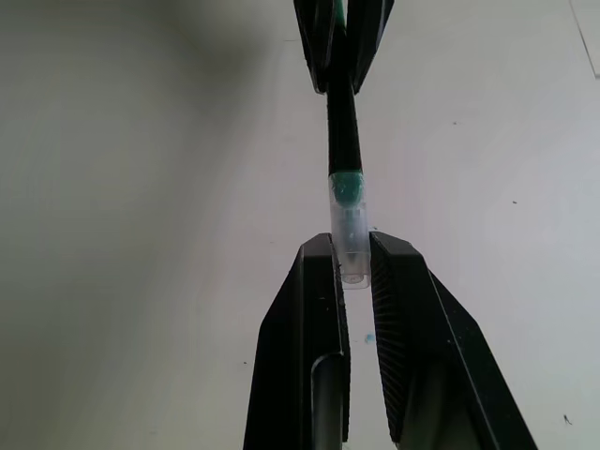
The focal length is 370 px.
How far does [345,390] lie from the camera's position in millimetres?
61

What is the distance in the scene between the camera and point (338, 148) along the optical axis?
102mm

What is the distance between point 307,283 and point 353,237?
2.9 centimetres

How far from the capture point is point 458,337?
0.206 ft

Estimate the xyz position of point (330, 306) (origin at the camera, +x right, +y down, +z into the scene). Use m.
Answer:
(0.006, 0.015, 0.066)

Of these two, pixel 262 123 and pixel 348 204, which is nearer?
pixel 348 204

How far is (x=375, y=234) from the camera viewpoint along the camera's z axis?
94mm

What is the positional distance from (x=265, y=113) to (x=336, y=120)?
0.077 metres

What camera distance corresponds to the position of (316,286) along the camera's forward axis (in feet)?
0.227

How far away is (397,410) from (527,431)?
0.071 feet

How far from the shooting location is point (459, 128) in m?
0.190

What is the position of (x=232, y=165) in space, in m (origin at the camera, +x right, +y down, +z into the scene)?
(-0.028, -0.026, 0.164)

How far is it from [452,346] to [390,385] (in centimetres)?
1.7

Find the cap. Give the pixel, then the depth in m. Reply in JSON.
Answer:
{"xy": [352, 240], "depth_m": 0.094}

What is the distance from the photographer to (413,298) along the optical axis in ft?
0.221

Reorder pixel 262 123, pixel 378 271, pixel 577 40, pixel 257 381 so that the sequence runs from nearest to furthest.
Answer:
pixel 257 381, pixel 378 271, pixel 262 123, pixel 577 40

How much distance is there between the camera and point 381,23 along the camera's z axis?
0.355ft
